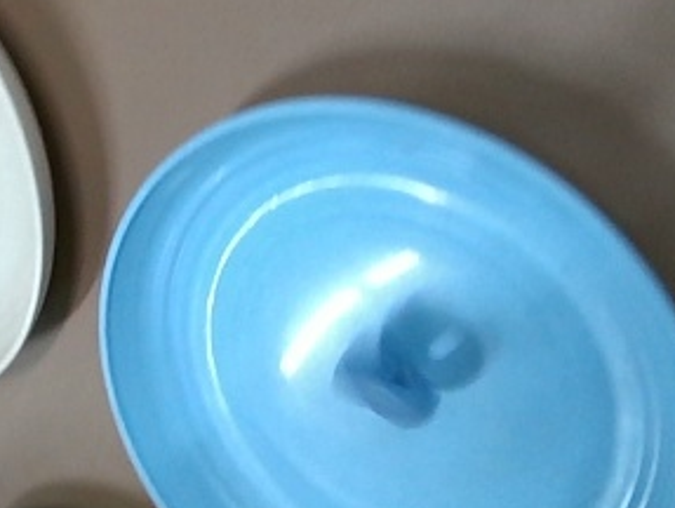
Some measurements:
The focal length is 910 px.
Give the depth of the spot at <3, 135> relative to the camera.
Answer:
32.1cm
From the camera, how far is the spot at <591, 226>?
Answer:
22.2cm
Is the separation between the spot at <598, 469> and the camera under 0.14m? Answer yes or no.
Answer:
No
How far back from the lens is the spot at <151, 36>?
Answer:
28.6cm
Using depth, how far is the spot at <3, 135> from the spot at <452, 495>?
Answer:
19.9cm
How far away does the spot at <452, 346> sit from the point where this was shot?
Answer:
26.4cm
